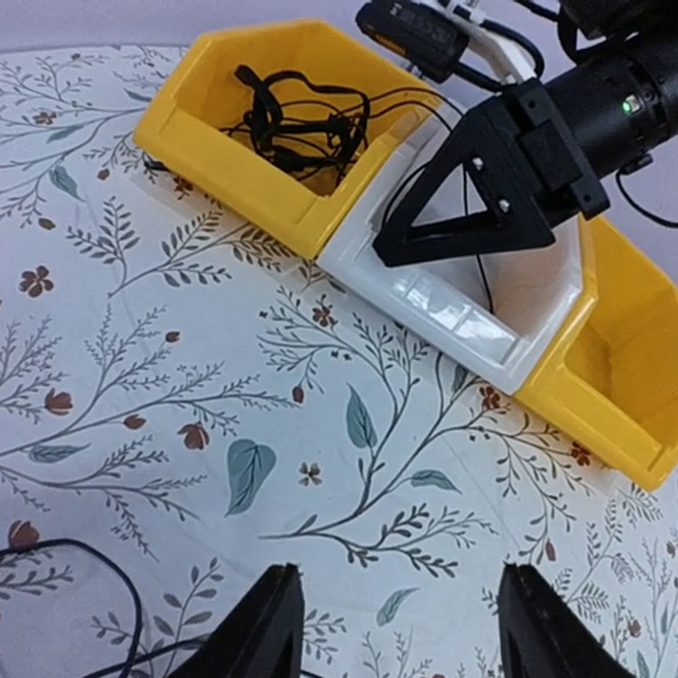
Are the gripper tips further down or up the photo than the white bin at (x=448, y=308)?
In the photo, the gripper tips appear further down.

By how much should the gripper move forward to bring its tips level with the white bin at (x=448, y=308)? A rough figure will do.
Approx. 16 cm.

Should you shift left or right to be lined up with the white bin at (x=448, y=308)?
I'm going with right.

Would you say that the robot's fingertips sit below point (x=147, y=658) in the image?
No.

